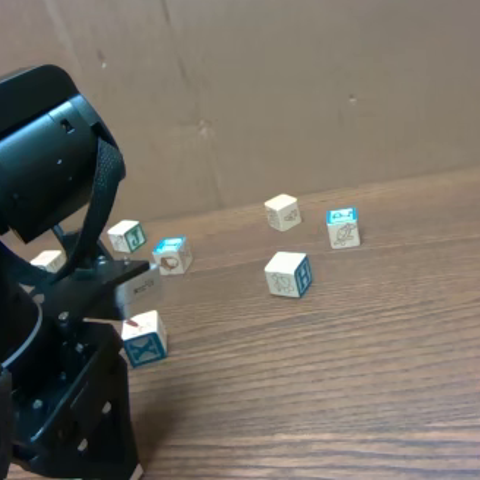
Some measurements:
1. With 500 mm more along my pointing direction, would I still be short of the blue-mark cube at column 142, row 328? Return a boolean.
False
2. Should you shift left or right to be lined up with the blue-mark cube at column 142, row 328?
left
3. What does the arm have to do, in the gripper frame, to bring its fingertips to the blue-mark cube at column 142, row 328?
Left by 100 mm, down by 179 mm, forward by 247 mm
